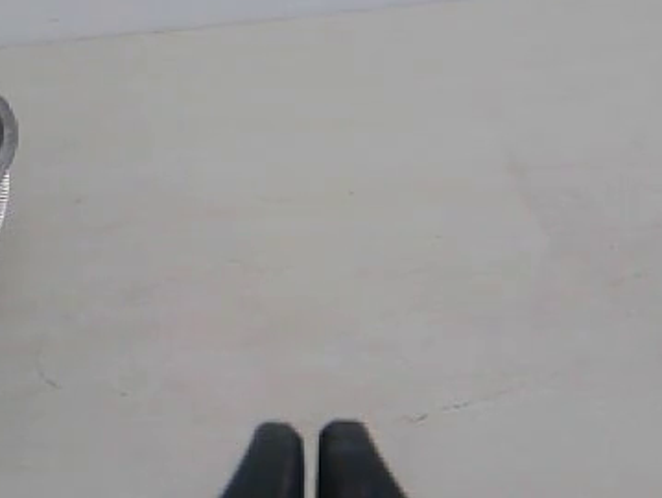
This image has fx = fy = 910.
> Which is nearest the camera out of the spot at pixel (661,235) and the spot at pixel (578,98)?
The spot at pixel (661,235).
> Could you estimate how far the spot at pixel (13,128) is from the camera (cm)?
40.0 cm.
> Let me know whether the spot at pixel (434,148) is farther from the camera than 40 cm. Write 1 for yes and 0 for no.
1
